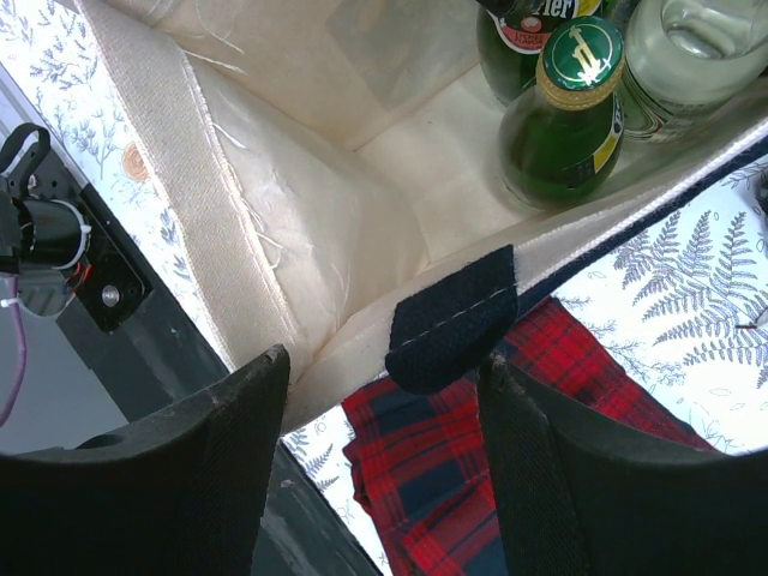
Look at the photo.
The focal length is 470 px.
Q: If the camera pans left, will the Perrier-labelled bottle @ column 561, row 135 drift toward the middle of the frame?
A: No
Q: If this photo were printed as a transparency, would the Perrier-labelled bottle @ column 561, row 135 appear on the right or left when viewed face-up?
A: Right
